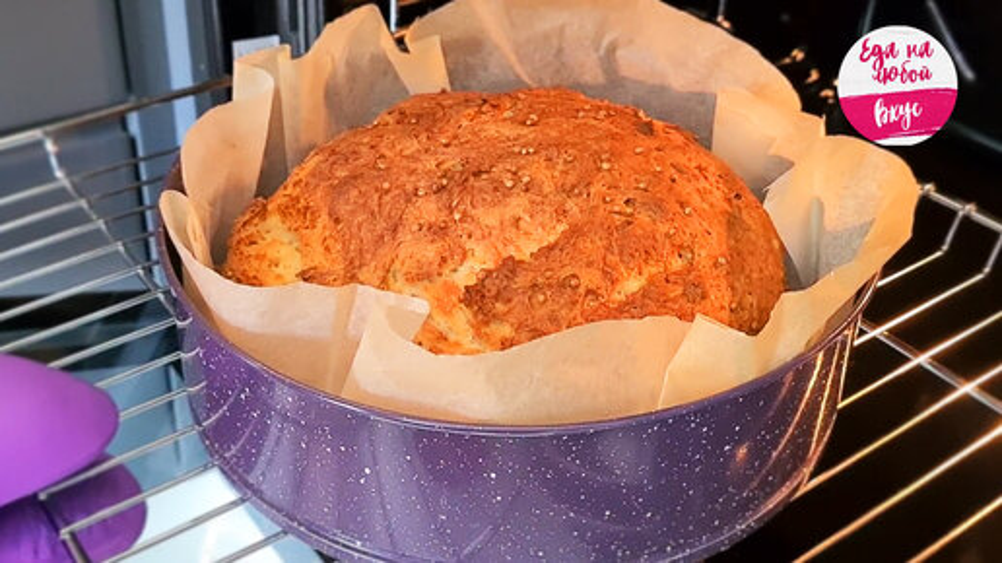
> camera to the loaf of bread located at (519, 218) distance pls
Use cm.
I'd say 65.5 cm.
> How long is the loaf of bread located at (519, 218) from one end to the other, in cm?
19.0 cm or so.
